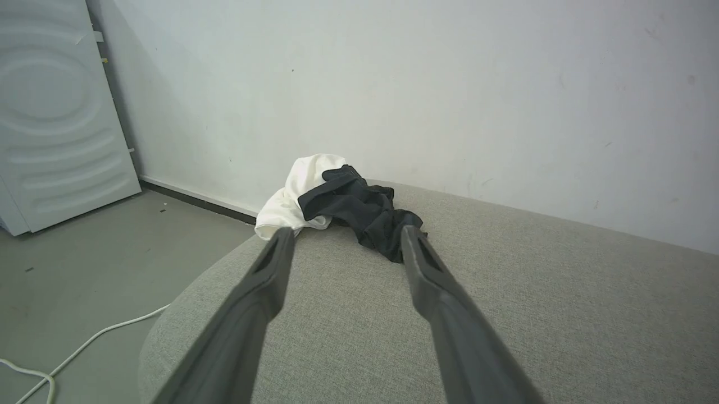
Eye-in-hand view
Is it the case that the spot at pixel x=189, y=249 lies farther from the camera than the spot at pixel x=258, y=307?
yes

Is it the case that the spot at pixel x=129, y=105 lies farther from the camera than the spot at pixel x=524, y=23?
yes

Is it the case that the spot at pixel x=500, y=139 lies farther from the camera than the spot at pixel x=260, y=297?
yes

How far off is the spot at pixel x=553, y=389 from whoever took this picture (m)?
~0.215m

